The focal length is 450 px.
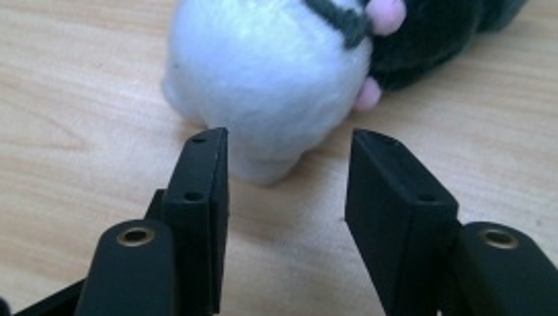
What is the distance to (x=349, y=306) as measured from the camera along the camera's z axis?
124mm

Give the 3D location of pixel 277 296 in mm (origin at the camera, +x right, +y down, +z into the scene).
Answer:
(-1, 38, 124)

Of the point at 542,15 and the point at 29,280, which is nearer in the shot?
the point at 29,280

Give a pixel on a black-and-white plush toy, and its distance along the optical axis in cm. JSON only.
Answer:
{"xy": [331, 27], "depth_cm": 10.6}

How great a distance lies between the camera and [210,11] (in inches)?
4.05

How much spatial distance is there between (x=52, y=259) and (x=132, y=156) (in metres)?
0.039

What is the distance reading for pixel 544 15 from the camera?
0.571ft

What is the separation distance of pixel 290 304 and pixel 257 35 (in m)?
0.072

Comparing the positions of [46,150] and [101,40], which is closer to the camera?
[46,150]

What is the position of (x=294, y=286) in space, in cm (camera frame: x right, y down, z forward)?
(0.4, 3.6, 12.6)

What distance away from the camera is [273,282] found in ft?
0.413

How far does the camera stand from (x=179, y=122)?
0.148 meters

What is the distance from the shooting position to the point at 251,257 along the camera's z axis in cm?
12.9

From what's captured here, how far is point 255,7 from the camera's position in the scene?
10.2 centimetres

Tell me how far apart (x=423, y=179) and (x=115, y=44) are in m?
0.128

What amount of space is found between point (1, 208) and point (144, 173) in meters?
0.045

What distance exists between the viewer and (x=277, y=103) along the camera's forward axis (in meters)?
0.103
